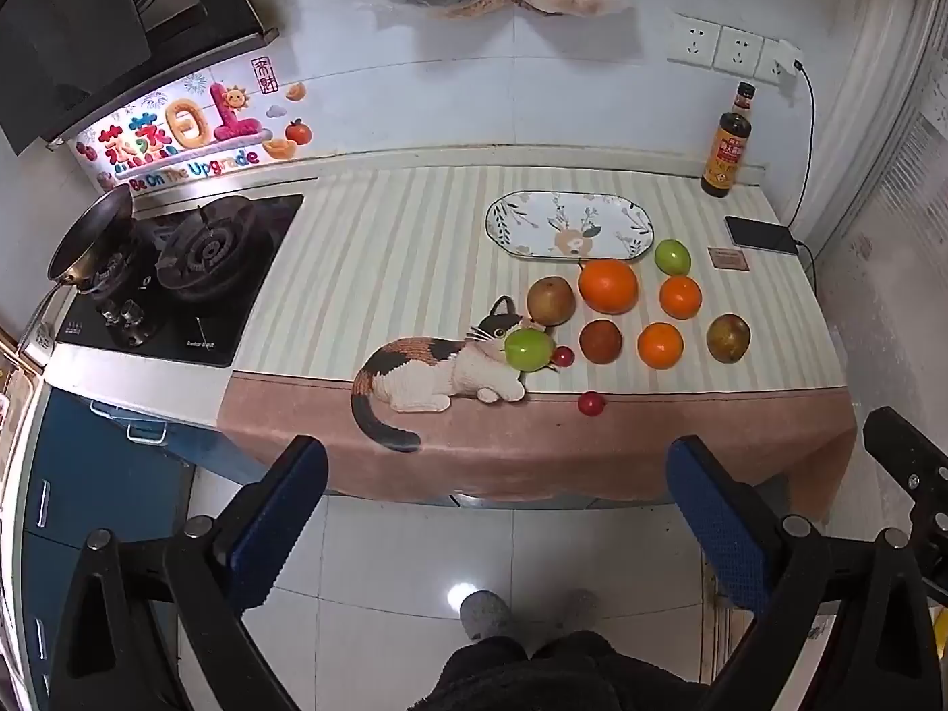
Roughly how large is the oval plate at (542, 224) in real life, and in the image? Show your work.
Actual size ~ 28.2 cm
Edges: (485, 224), (652, 226)
Apparent size = sqrt((652 - 485)**2 + (226 - 224)**2) = 167 px
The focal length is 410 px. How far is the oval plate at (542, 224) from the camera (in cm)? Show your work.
Distance = focal length * actual size / apparent size = 410 * 28.2 / 167 = 69.2 cm
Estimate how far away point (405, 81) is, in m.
0.647
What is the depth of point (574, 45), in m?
0.575
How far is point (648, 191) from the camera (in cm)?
73.9
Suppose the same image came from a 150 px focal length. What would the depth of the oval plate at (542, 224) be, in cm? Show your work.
Distance = focal length * actual size / apparent size = 150 * 28.2 / 167 = 25.3 cm
